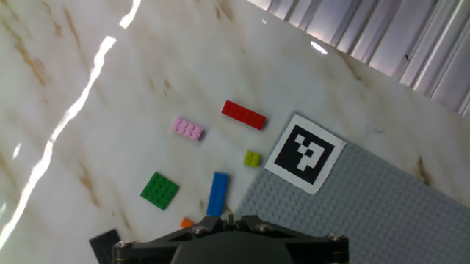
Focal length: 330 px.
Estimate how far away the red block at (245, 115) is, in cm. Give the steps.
Real size ≈ 4.9 cm
Endpoints: (223, 106), (263, 124)
Size in the image = √((263 − 223)² + (124 − 106)²) = 44 px
Distance = focal length × real size ÷ size in the image = 330 × 4.9 ÷ 44 = 36.8 cm
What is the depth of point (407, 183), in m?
0.373
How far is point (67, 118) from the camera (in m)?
0.378
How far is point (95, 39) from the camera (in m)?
0.378
